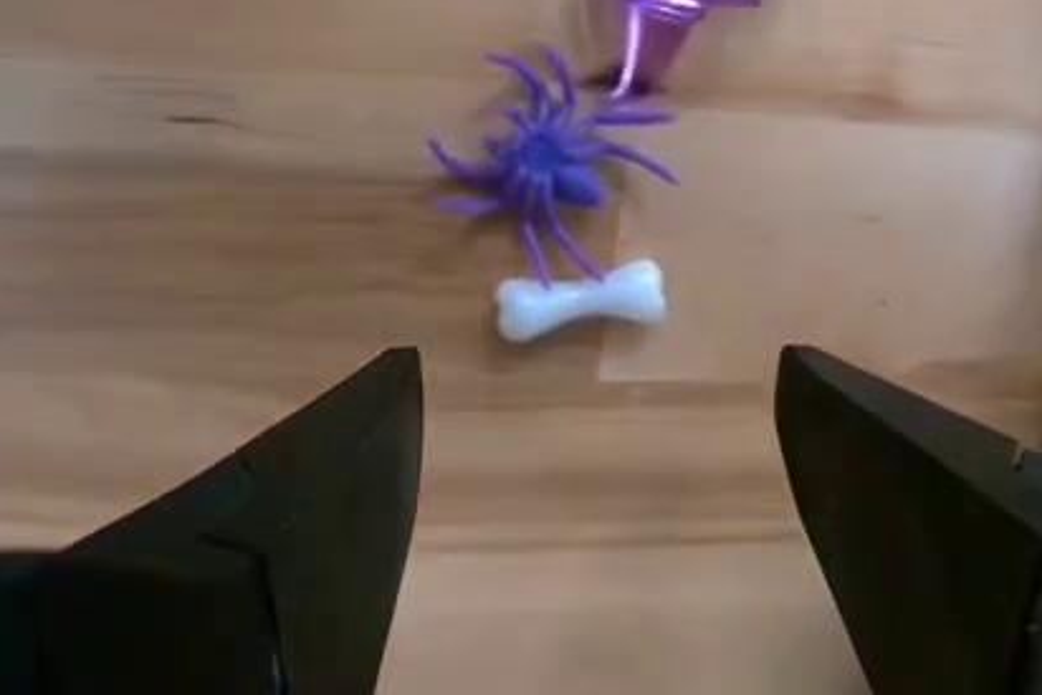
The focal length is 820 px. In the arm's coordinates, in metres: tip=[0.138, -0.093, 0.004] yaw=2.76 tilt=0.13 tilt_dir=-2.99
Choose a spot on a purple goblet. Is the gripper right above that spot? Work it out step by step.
Purple goblet: pixel (658, 1)
Spot straight below the gripper: (591, 331)
Gap right in the picture ~ 0.008 m
Gap up in the picture ~ 0.048 m
Picture right, in the arm's axes = (cos(yaw), sin(yaw)) = (cos(2.76), sin(2.76)) = (-0.928, 0.372)
Picture up, in the arm's axes = (-sin(yaw), cos(yaw)) = (-0.372, -0.928)
Move = gap right * picture right + gap up * picture up = 0.008 * (-0.928, 0.372) + 0.048 * (-0.372, -0.928) = (-0.025, -0.042) m
Goal = tip + move = (0.138, -0.093) + (-0.025, -0.042) = (0.113, -0.135) m
Distance to move = sqrt((-0.025)**2 + (-0.042)**2) = 0.049 m
Lined up (within 0.02 m)? 0.049 >= 0.02, so no
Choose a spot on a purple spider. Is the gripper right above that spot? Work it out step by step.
Purple spider: pixel (552, 160)
Spot straight below the gripper: (591, 331)
Gap right in the picture ~ -0.007 m
Gap up in the picture ~ 0.027 m
Picture right, in the arm's axes = (cos(yaw), sin(yaw)) = (cos(2.76), sin(2.76)) = (-0.928, 0.372)
Picture up, in the arm's axes = (-sin(yaw), cos(yaw)) = (-0.372, -0.928)
Move = gap right * picture right + gap up * picture up = -0.007 * (-0.928, 0.372) + 0.027 * (-0.372, -0.928) = (-0.004, -0.028) m
Goal = tip + move = (0.138, -0.093) + (-0.004, -0.028) = (0.134, -0.121) m
Distance to move = sqrt((-0.004)**2 + (-0.028)**2) = 0.028 m
Lined up (within 0.02 m)? 0.028 >= 0.02, so no
